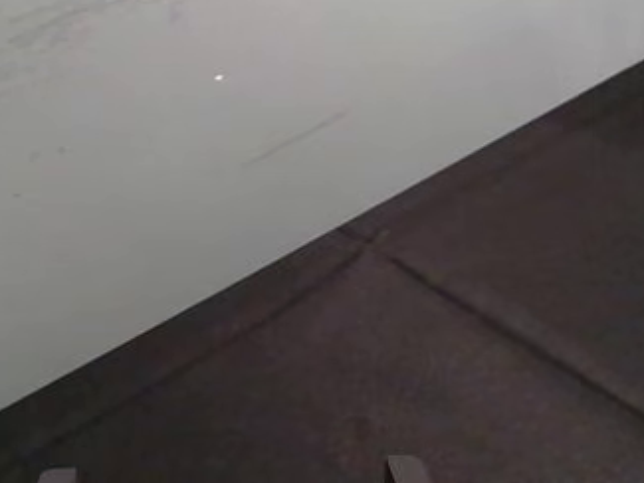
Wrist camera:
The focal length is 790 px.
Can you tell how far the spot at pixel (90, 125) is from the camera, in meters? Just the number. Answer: 0.638
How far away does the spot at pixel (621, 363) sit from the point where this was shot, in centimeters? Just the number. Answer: 37.7
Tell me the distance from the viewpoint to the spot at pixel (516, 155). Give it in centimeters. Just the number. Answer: 59.5
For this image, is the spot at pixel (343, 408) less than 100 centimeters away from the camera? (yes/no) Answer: yes
